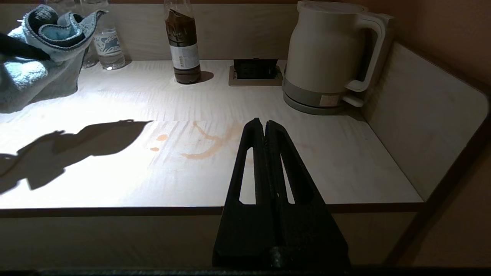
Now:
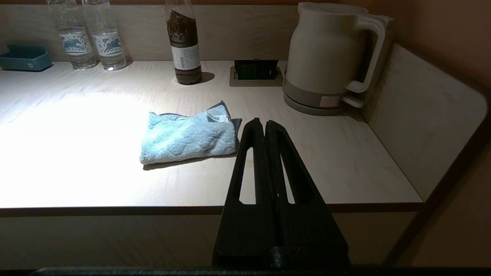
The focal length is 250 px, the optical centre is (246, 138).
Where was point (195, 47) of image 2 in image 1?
[194, 46]
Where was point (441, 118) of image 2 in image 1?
[442, 118]
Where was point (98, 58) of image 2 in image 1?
[97, 57]
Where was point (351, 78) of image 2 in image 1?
[350, 77]
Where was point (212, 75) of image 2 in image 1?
[211, 74]
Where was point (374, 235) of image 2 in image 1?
[374, 235]
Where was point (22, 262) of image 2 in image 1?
[20, 263]
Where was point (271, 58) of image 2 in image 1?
[270, 57]
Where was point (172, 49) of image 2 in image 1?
[171, 48]
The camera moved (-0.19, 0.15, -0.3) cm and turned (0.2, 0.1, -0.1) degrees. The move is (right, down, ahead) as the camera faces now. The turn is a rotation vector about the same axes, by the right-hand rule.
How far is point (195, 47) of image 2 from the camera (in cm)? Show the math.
In image 1: (194, 46)
Lens distortion: small
Without the rotation = (194, 46) rotated by (-0.2, -0.1, 0.1) degrees = (194, 47)
Parallax in x = 194 − 195 = -1 px, too small to triangulate
Depth by eye ≈ 57.0 cm
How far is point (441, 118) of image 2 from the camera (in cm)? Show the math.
In image 1: (442, 118)
Lens distortion: small
Without the rotation = (442, 118) rotated by (-0.2, -0.1, 0.1) degrees = (441, 119)
Parallax in y = 119 − 118 = 1 px, too small to triangulate
Depth by eye ≈ 30.8 cm
